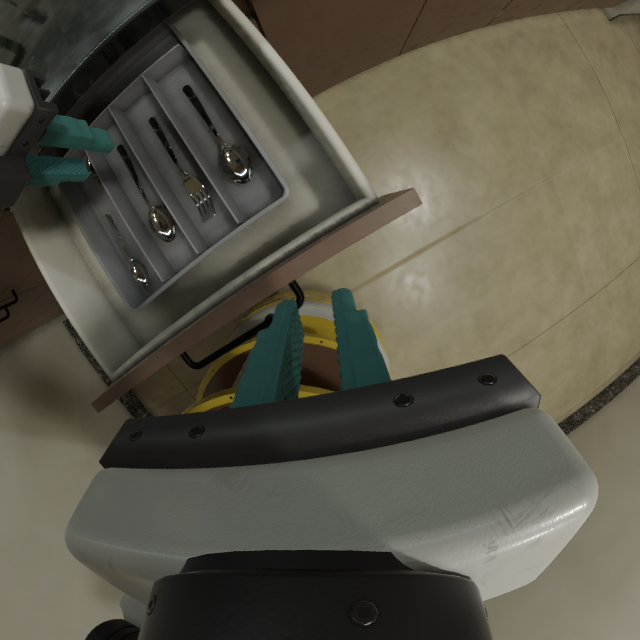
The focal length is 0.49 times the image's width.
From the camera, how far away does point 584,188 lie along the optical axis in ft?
3.054

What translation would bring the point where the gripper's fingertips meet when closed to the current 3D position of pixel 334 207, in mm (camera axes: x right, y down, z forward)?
(21, -146, 217)

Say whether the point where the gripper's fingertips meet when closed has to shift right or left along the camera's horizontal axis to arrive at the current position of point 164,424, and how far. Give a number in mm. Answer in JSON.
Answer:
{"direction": "left", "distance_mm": 41}

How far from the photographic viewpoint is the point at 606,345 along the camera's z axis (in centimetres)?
117.1

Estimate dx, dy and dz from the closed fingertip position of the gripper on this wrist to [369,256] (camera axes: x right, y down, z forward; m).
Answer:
(0.175, -0.218, 0.896)

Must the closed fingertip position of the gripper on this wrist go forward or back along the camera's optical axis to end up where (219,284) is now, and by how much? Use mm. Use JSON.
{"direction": "forward", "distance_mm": 257}

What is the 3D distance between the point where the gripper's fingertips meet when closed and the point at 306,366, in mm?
563

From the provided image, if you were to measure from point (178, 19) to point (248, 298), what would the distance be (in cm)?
47.1

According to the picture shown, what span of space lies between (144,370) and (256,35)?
41.0 centimetres

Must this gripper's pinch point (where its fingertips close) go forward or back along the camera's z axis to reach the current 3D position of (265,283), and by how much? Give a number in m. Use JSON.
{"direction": "forward", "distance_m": 0.114}

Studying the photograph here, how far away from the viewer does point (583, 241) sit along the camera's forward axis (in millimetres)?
1010

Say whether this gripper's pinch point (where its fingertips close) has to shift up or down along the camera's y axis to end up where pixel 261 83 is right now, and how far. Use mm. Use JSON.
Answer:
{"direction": "up", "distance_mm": 320}

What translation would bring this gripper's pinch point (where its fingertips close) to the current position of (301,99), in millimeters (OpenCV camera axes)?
(-18, -224, 85)

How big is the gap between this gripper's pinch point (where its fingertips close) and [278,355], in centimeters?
6.7

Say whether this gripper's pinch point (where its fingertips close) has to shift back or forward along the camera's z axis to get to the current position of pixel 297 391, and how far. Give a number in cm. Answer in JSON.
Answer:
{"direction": "back", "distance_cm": 5.3}

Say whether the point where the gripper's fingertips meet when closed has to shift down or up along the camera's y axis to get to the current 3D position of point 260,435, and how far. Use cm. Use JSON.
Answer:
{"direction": "down", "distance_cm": 3.0}

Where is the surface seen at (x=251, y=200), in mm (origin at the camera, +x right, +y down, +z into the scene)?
(-92, -161, 398)

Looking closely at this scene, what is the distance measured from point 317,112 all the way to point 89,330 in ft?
1.394

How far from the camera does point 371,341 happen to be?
116mm

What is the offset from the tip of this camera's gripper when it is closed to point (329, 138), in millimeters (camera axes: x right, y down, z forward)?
(11, -181, 100)
